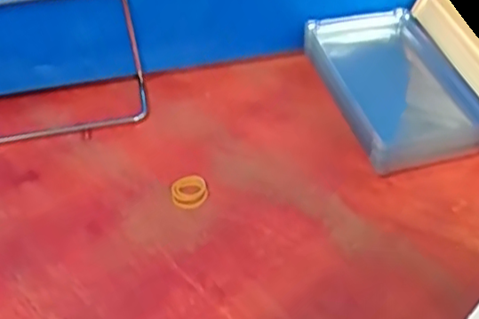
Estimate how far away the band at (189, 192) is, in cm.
38.8
